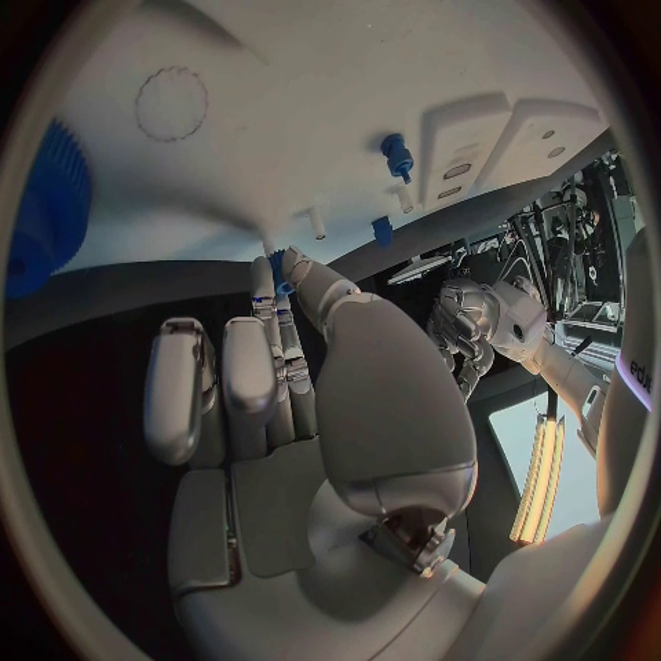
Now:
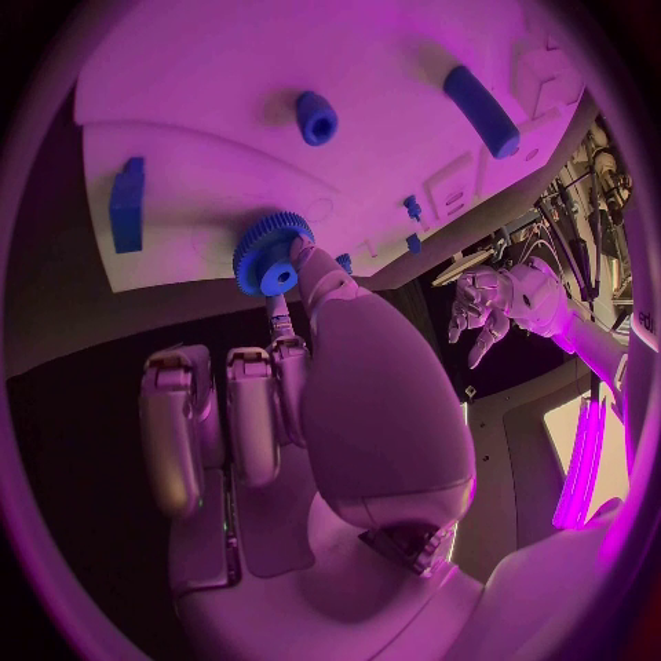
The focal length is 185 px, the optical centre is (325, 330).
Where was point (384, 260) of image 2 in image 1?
[339, 248]
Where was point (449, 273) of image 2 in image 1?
[406, 273]
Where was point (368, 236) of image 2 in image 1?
[314, 199]
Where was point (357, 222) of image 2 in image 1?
[290, 160]
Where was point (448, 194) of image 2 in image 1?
[453, 158]
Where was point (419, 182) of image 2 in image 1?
[420, 108]
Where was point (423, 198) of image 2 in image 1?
[415, 152]
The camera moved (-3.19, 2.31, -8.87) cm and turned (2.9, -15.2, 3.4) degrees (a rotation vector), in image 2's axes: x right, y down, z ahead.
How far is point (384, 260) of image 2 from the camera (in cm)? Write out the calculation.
Match in image 1: (339, 248)
Lens distortion: too large to triangulate
Depth by eye ≈ 32.0 cm
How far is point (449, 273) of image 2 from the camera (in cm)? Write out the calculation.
Match in image 1: (406, 273)
Lens distortion: too large to triangulate
Depth by eye ≈ 142.3 cm
